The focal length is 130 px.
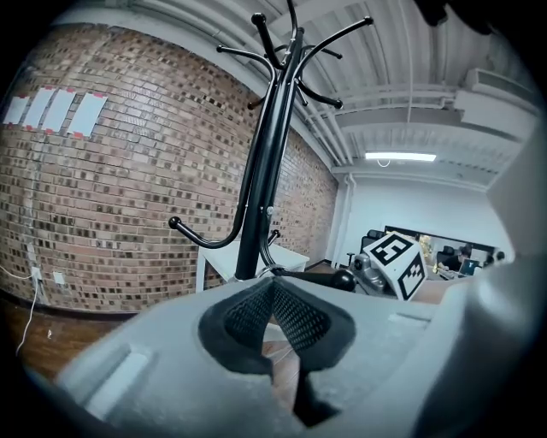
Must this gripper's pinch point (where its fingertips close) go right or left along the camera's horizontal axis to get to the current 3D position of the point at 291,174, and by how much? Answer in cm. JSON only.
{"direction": "right", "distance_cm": 24.8}

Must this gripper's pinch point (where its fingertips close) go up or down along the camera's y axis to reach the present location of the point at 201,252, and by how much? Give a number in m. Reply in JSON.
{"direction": "down", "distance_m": 0.242}

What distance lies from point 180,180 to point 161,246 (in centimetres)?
51.9

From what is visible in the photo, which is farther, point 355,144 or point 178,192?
point 355,144

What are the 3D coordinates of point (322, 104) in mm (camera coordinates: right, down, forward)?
(624, -1412, 1269)

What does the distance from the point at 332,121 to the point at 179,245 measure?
7.741 feet

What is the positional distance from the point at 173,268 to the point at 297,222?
1772mm

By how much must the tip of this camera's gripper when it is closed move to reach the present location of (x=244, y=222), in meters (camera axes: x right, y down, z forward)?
(-0.048, -0.045, 0.069)

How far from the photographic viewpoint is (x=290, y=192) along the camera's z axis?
6.010 feet

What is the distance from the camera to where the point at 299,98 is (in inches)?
50.88

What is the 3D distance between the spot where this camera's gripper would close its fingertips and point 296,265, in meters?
0.974

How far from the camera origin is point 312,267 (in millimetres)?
2901

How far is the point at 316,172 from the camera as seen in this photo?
237.7 cm

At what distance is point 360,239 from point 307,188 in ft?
7.021

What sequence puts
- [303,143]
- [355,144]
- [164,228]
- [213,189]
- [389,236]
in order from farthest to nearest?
[355,144], [303,143], [213,189], [164,228], [389,236]

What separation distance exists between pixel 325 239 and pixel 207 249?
3.076 metres

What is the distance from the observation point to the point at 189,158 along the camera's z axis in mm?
841

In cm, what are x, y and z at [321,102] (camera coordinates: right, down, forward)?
(10.5, -24.7, 21.5)

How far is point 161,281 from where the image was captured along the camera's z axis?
78.7cm

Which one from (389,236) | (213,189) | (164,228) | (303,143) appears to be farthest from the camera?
(303,143)

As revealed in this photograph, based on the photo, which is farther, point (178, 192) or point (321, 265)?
point (321, 265)

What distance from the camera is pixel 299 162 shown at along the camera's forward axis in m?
1.905

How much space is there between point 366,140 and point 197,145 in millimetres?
3082

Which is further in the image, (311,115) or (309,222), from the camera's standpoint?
(309,222)

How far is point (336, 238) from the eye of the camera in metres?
3.421

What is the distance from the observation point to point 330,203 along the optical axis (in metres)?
3.194

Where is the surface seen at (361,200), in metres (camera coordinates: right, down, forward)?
(2.373, -0.427, 3.047)
